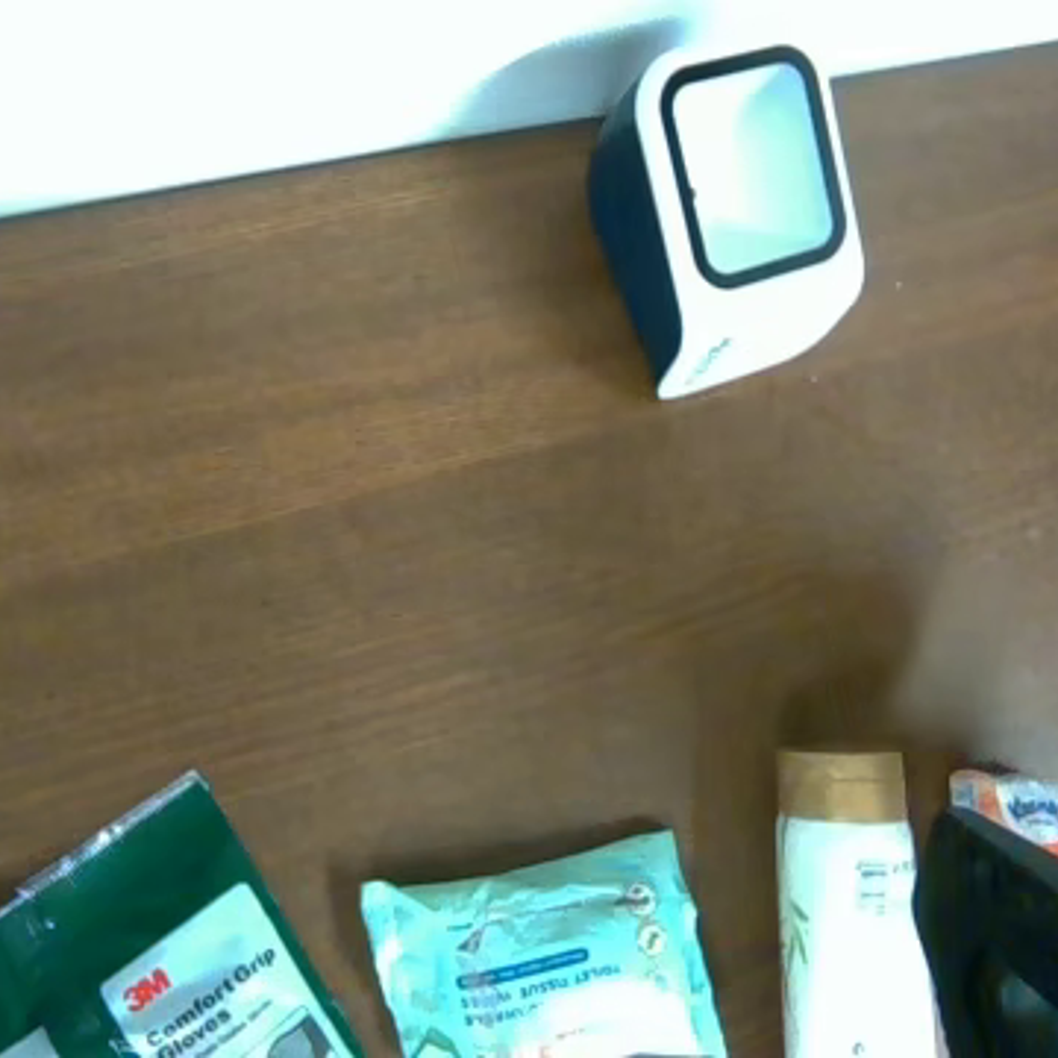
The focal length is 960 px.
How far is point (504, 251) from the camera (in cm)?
43.0
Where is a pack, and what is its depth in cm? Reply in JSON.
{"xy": [539, 959], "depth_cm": 34.0}
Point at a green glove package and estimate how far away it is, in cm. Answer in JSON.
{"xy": [139, 959], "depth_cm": 33.4}
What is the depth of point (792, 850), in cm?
37.0
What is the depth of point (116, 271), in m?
0.394
